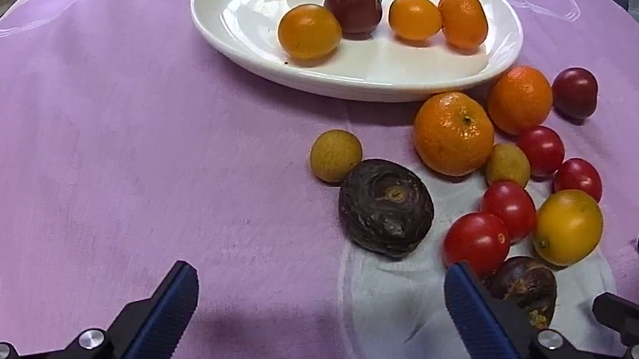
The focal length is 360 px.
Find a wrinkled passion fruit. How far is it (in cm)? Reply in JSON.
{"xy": [385, 205], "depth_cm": 15.1}
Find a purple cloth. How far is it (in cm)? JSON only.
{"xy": [96, 147], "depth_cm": 18.7}
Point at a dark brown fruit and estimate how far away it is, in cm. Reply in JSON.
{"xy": [525, 282], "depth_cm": 12.2}
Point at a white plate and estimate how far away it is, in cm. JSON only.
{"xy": [239, 2], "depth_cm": 27.0}
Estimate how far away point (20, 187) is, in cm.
16.6
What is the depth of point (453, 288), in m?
0.10
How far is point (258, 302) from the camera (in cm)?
14.4
